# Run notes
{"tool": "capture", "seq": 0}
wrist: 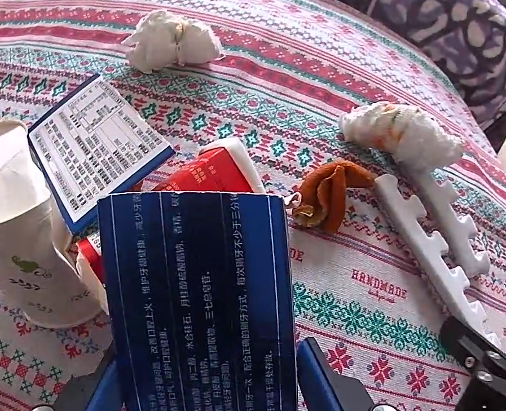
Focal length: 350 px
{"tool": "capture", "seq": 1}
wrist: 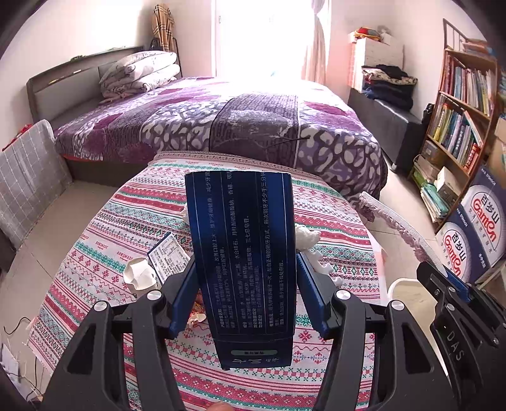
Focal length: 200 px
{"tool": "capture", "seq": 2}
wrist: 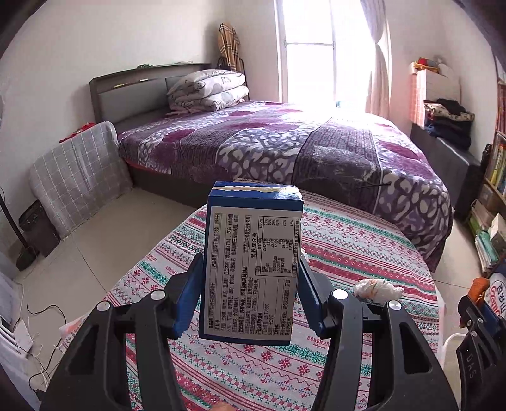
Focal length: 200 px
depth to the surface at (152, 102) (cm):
143.7
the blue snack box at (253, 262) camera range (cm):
10.4
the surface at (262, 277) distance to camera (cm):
10.3
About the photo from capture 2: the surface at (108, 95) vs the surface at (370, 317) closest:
surface at (370, 317)
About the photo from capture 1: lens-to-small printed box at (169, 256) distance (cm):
26.2
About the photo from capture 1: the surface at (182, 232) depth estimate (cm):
33.9
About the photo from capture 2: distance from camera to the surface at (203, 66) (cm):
183.8
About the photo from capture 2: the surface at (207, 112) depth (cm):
147.2
